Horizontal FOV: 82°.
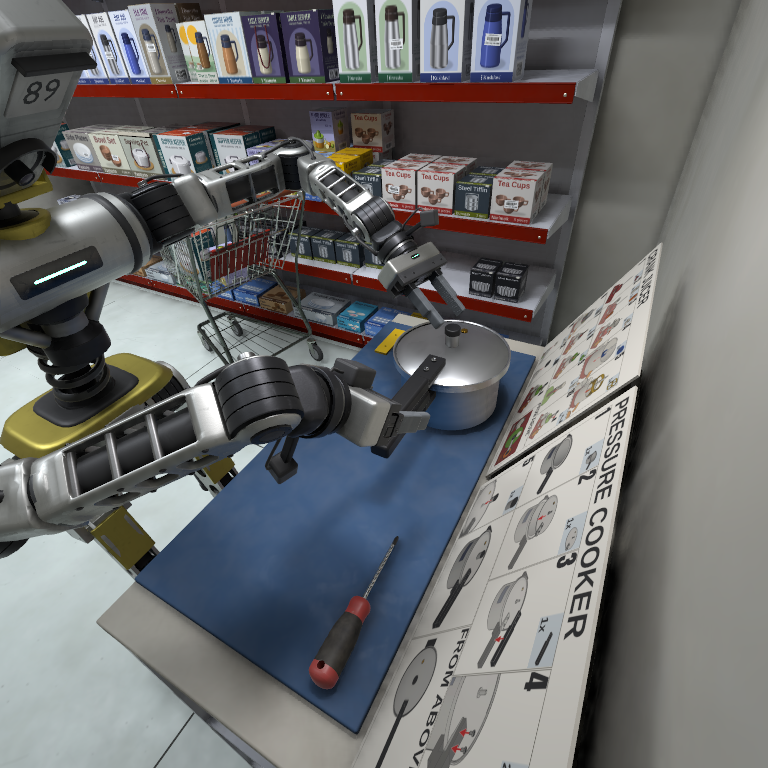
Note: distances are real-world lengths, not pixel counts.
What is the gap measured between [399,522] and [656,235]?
5.923 ft

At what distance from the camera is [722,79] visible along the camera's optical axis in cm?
118.8

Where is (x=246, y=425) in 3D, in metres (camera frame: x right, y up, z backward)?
(-0.107, -0.032, -0.342)

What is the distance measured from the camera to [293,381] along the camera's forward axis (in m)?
0.380

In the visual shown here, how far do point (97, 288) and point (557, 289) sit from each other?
1917mm

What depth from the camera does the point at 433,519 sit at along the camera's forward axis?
2.134 ft

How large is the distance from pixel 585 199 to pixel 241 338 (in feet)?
6.445

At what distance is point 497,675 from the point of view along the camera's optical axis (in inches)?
13.46

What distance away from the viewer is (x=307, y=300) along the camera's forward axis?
101.91 inches

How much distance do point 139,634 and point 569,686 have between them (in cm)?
52.6

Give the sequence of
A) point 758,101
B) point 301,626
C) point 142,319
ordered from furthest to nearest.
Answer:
point 142,319 → point 758,101 → point 301,626

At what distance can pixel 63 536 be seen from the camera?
166.1cm

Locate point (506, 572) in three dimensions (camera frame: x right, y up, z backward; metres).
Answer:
(0.122, -0.188, -0.440)

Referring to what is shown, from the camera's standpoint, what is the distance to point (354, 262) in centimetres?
215.8

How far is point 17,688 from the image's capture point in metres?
1.275

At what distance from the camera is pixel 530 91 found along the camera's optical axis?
4.494 ft

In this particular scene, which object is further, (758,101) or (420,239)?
(420,239)

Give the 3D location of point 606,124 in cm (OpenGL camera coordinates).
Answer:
(85.3, 99.5, -169.2)

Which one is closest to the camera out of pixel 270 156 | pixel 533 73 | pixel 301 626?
pixel 301 626

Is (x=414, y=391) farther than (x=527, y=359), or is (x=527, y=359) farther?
(x=527, y=359)

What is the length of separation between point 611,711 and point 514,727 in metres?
0.169

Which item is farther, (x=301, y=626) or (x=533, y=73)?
(x=533, y=73)

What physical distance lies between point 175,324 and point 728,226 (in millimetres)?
2916
